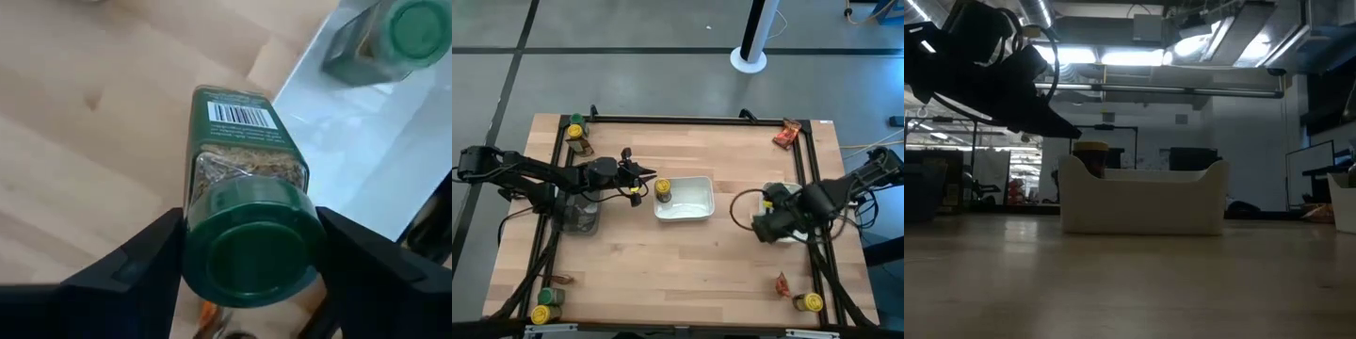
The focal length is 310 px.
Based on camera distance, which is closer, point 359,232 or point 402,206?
point 359,232

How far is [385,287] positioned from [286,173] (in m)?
0.049

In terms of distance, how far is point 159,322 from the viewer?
5.6cm

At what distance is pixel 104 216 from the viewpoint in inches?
12.53

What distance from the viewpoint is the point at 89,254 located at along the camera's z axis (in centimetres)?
32.8

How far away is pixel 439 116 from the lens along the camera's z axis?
267mm

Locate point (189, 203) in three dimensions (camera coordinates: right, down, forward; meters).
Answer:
(-0.012, 0.011, 0.105)

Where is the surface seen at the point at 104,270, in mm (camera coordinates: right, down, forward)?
(-25, 21, 62)

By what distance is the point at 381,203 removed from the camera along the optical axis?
28.3 cm

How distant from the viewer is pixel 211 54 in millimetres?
283

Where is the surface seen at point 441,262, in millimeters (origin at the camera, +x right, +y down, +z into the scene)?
(224, 96, 315)

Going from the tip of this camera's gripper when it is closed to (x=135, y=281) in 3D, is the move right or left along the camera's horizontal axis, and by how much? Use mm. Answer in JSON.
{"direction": "left", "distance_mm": 27}

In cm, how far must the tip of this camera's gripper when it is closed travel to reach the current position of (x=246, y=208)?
2.8

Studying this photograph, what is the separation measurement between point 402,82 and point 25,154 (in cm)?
37.4

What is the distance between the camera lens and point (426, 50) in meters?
0.179

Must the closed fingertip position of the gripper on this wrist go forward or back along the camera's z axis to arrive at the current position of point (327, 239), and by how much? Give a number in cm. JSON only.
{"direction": "back", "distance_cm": 2.2}

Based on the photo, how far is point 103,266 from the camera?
63 mm

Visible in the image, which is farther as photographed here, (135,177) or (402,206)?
(135,177)

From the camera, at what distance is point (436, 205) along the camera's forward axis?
30.9 centimetres

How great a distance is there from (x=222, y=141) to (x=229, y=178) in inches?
0.65

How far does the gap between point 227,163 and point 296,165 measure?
0.080 feet

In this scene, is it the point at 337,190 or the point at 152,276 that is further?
the point at 337,190

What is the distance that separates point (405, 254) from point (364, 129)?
9.98 inches

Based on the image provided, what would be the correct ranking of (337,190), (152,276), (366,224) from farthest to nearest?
(337,190)
(366,224)
(152,276)

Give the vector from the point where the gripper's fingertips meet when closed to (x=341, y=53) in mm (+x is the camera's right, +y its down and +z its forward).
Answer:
(78, -106, 121)

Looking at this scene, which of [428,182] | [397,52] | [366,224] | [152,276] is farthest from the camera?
[366,224]
